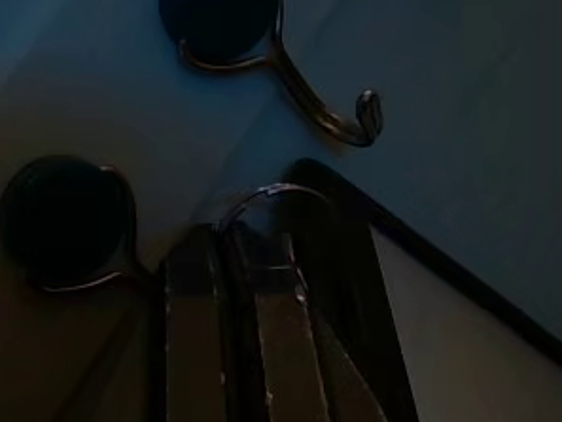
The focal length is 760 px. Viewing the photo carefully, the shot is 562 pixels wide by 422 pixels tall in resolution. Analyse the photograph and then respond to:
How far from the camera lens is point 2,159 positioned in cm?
10.7

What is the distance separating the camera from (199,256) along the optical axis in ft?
0.312

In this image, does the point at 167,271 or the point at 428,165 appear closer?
the point at 167,271

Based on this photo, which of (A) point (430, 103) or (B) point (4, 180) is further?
(A) point (430, 103)

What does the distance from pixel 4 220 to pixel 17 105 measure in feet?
0.057

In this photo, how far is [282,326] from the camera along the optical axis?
84 mm

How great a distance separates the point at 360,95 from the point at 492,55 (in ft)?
0.122

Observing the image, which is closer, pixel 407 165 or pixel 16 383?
pixel 16 383

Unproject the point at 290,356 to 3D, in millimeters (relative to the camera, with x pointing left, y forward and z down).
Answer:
(-1, 80, 15)

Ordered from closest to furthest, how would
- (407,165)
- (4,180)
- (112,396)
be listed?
(112,396) < (4,180) < (407,165)

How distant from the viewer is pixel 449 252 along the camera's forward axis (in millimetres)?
165

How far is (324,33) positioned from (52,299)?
0.066 m

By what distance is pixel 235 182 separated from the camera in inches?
5.06

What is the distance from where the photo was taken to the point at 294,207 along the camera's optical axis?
12.5cm

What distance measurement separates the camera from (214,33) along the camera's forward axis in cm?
11.9

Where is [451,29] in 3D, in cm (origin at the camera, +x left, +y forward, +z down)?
(-3.3, 15.5, -3.6)

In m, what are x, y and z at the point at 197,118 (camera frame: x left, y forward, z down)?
(0.014, 0.123, -0.015)

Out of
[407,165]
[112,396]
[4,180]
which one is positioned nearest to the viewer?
[112,396]

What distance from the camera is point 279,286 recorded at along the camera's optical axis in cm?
9.0

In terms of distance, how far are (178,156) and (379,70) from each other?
0.149 ft

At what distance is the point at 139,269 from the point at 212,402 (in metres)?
0.045

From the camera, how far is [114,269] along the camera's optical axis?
4.53 inches

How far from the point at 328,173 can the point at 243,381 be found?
0.199 feet
